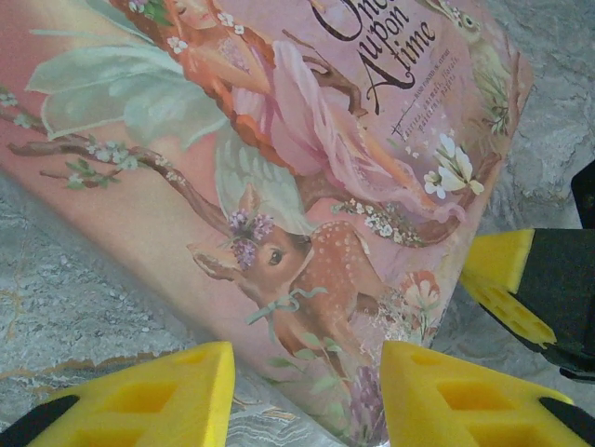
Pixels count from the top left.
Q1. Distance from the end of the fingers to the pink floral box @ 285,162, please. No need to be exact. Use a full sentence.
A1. The distance from the fingertips to the pink floral box @ 285,162 is 6 cm.

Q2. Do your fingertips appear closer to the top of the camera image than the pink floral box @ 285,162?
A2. No.

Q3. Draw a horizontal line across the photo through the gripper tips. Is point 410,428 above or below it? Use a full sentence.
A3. Point 410,428 appears below the gripper tips in the photo.

